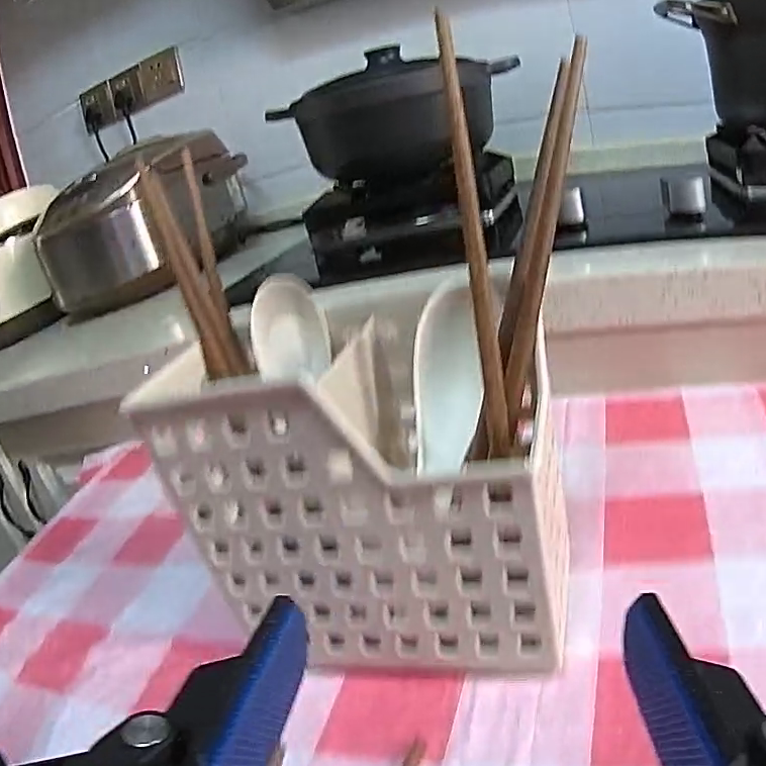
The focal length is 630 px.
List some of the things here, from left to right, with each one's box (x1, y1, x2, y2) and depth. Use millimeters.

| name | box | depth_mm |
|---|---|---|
| stainless steel electric cooker | [34, 130, 247, 317] | 685 |
| white plastic utensil holder | [122, 330, 569, 675] | 227 |
| wooden chopstick | [140, 164, 235, 380] | 251 |
| white spoon | [251, 274, 332, 381] | 256 |
| black cooking pot | [266, 45, 520, 183] | 572 |
| white spoon | [413, 275, 483, 473] | 247 |
| wooden chopstick | [435, 10, 511, 457] | 227 |
| wooden chopstick | [505, 35, 587, 446] | 227 |

